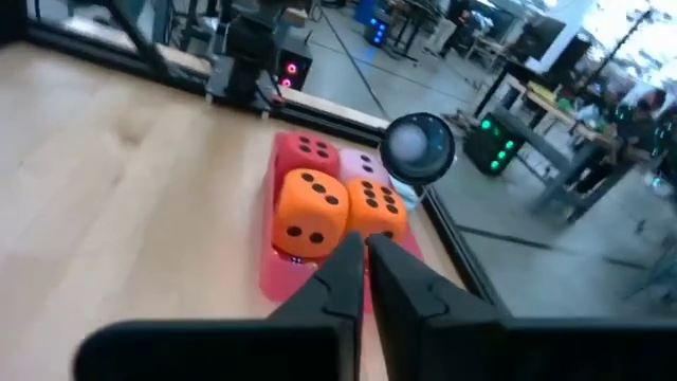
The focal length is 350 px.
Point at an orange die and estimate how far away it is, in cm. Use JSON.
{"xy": [311, 212], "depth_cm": 36.6}
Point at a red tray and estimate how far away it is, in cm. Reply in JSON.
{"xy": [286, 274], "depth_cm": 34.8}
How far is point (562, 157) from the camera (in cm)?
293.5
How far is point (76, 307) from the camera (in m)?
0.274
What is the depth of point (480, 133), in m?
3.496
